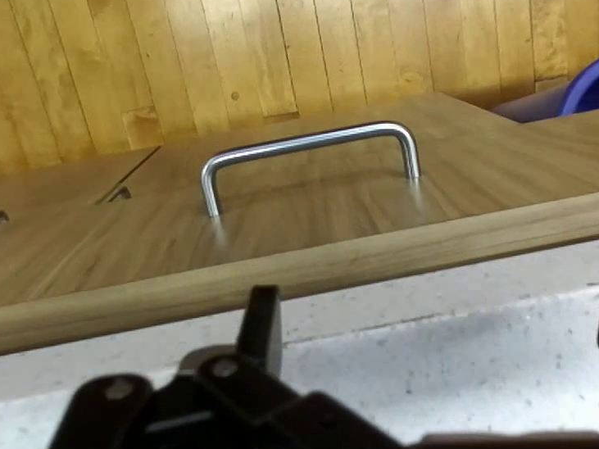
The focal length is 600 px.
Would the spot at pixel (462, 343) be more than 0.31m from the camera in this shot? -> nope
Give me the range from the camera to the wooden floor at (45, 47). -> 0.98m
How far back from the lens is the spot at pixel (93, 368)? -> 0.21m
